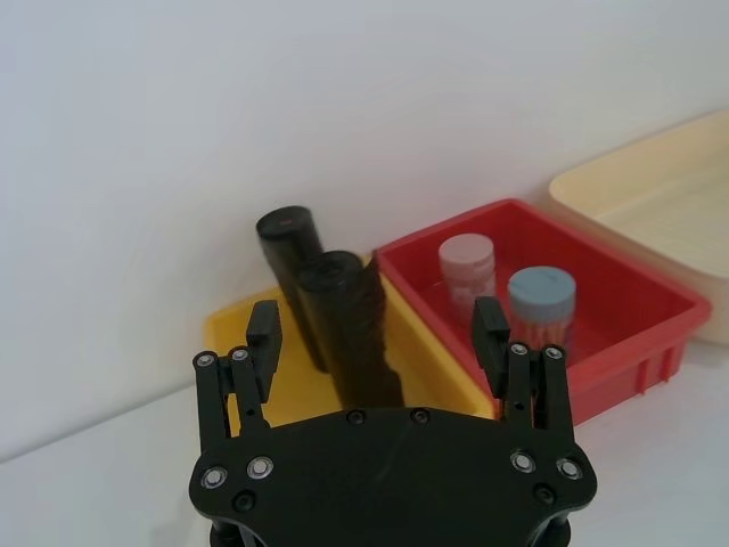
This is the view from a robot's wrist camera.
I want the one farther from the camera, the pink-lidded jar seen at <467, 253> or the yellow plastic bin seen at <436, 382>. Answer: The pink-lidded jar
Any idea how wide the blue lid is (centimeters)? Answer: 5 cm
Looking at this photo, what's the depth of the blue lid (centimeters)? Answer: 35 cm
